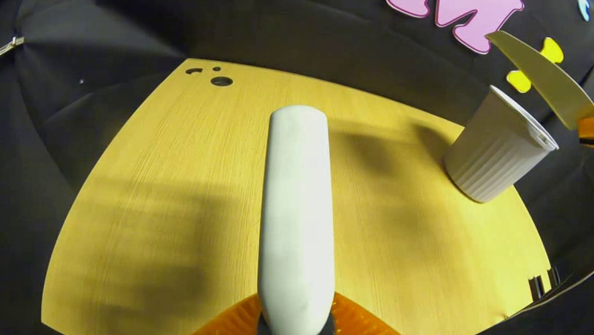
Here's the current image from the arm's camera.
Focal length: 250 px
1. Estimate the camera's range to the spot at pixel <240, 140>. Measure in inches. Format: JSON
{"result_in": 15.8}
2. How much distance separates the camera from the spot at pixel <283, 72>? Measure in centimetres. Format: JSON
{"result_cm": 62.7}
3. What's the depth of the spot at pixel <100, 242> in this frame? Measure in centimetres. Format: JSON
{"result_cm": 21.3}
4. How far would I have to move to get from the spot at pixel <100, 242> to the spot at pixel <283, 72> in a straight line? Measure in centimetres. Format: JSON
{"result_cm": 60.5}
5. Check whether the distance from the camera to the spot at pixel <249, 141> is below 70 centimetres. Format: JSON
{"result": true}
